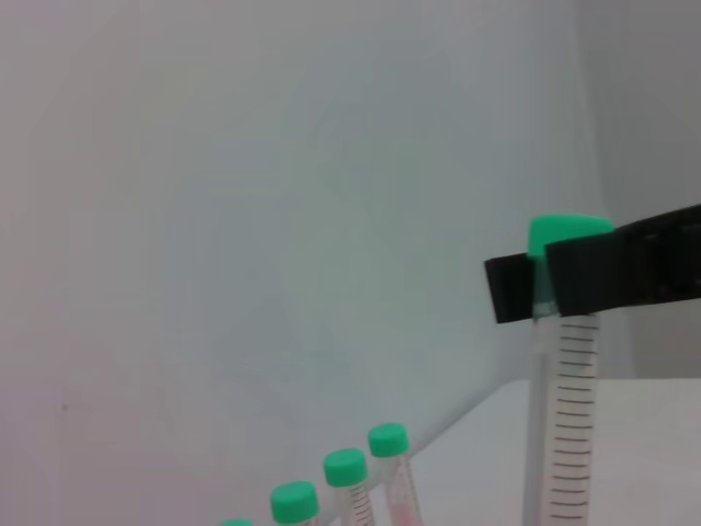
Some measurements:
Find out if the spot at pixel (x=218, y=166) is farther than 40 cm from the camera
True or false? true
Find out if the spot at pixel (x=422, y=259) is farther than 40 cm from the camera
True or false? true
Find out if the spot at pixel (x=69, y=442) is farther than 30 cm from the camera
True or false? true
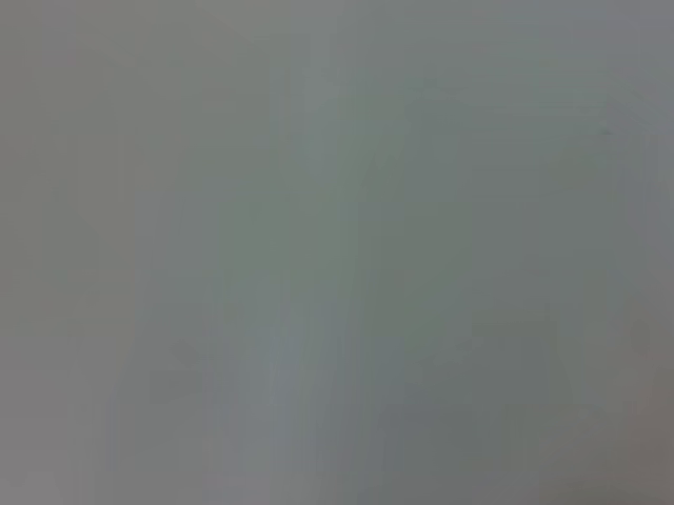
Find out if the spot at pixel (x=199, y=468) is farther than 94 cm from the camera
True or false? false
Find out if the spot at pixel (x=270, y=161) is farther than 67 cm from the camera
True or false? false
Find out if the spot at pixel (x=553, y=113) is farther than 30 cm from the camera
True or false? true
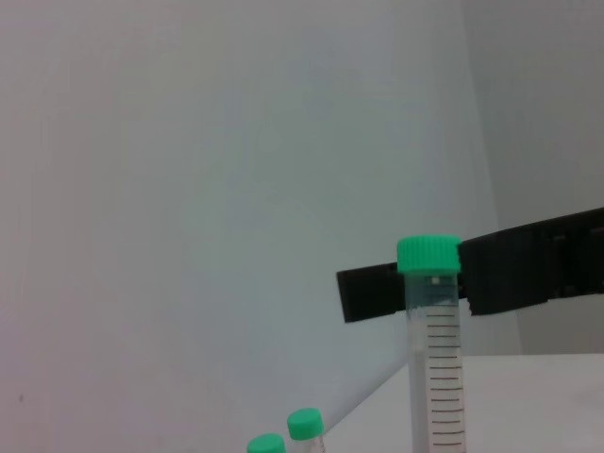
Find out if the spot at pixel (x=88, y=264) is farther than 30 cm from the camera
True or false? true
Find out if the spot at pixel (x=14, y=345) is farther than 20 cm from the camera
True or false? true
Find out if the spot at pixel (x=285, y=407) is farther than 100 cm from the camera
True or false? false
